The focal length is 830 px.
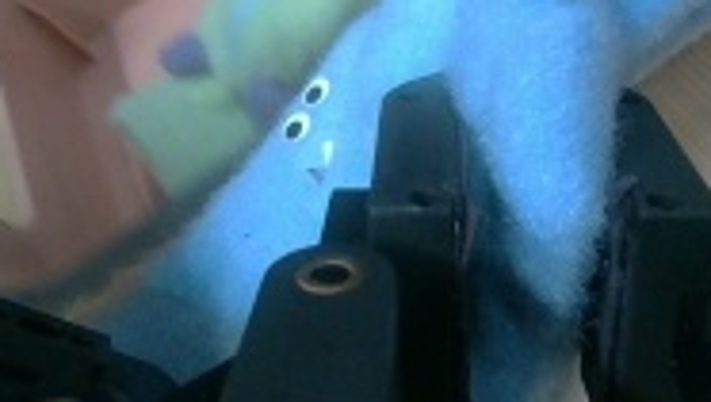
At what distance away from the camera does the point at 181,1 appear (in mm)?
352

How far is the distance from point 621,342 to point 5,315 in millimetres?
64

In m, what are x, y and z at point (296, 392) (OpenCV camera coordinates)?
(-0.004, 0.013, 0.059)

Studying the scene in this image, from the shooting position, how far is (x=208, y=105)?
268mm

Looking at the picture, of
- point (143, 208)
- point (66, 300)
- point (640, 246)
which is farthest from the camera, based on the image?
point (143, 208)

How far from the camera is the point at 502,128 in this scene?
0.275 feet

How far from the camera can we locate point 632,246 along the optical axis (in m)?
0.075

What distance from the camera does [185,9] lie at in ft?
1.145

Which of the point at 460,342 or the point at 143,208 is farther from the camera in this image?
the point at 143,208

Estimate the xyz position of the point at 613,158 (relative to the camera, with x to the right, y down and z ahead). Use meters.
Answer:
(0.027, -0.004, 0.083)

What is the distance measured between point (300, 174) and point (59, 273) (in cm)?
9.5

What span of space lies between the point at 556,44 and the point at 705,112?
18.2 centimetres

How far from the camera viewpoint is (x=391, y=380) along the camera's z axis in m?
0.060

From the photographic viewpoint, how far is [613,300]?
0.257 ft

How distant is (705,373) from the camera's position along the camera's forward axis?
7.0cm

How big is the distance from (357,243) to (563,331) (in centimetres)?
2.3

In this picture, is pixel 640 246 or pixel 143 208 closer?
pixel 640 246

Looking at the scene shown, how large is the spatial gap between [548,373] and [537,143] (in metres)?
0.024

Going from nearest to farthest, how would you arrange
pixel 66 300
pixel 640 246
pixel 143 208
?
pixel 640 246, pixel 66 300, pixel 143 208

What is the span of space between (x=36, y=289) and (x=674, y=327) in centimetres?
16.0

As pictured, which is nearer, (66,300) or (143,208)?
(66,300)

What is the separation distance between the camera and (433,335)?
0.254 feet

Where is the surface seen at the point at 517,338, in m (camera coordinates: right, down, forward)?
(0.017, 0.014, 0.087)
